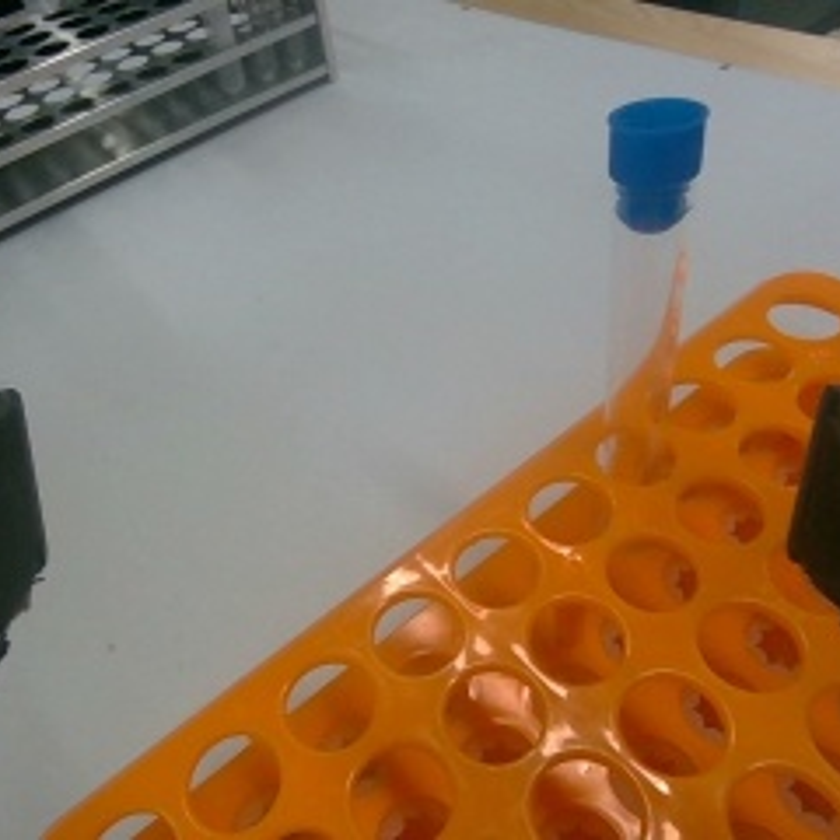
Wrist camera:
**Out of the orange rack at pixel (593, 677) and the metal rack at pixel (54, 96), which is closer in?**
the orange rack

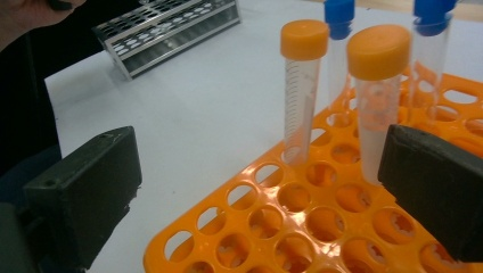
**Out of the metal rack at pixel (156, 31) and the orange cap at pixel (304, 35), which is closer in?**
the orange cap

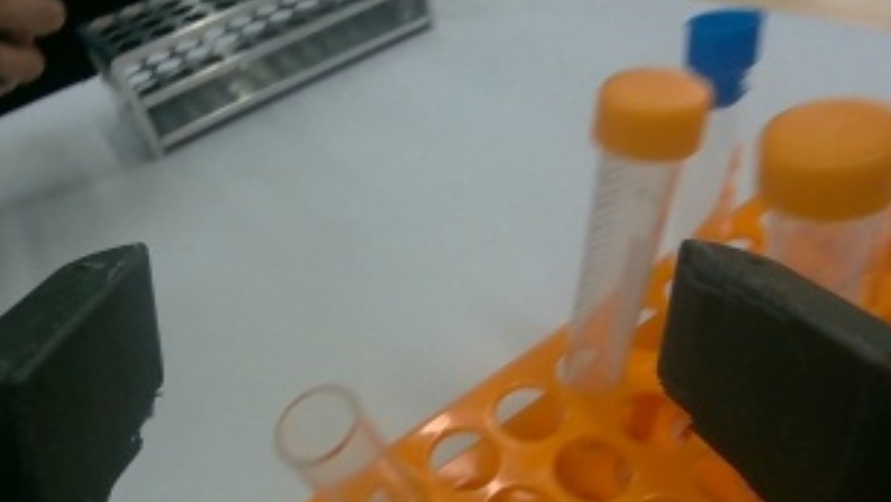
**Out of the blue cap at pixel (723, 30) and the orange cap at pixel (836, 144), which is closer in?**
the orange cap

